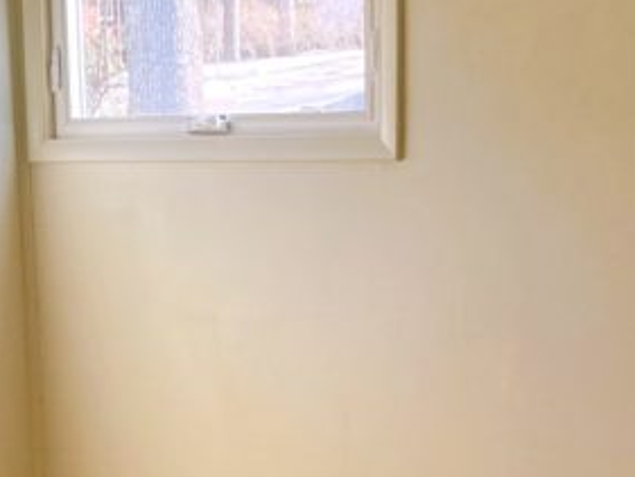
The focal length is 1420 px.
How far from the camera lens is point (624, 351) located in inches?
130

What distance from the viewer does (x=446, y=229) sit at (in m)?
3.50

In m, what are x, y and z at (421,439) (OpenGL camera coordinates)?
(0.26, -0.51, -3.57)

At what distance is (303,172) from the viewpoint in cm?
369

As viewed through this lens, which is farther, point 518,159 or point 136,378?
point 136,378

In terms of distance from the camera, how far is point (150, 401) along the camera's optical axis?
13.1ft

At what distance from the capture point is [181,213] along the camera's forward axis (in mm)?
3901

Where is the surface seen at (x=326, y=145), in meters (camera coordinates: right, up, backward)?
(0.02, 0.23, -3.65)

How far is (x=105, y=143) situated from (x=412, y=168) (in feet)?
3.16

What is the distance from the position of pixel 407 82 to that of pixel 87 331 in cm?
124

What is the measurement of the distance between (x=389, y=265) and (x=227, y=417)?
0.67m

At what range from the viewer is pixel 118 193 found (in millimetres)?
3997

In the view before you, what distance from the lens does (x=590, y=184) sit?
3.31m

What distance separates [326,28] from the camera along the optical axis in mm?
3687

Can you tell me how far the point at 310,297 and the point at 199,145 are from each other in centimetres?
52

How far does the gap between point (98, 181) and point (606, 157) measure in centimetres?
148

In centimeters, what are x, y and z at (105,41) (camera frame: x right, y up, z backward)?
(-61, 56, -406)

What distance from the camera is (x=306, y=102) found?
147 inches

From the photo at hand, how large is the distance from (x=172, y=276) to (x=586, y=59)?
130cm
